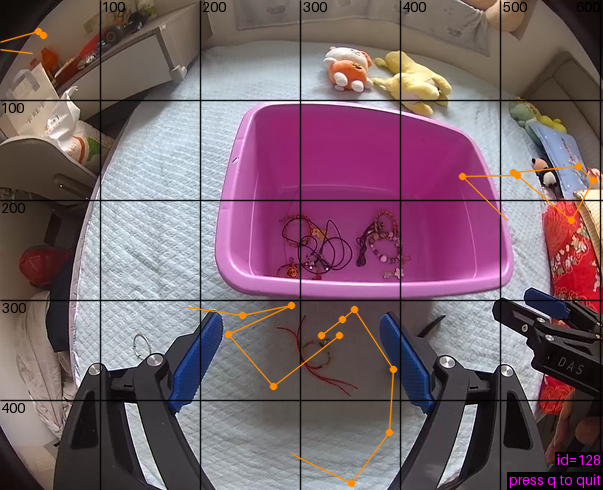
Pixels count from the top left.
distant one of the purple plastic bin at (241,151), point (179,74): point (179,74)
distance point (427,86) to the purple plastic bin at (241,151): 56.1 centimetres
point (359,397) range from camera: 32.6 centimetres
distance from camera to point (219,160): 45.1 centimetres
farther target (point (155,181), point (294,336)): point (155,181)
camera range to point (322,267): 39.0 centimetres
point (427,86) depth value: 43.4 centimetres
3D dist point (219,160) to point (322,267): 31.6 centimetres
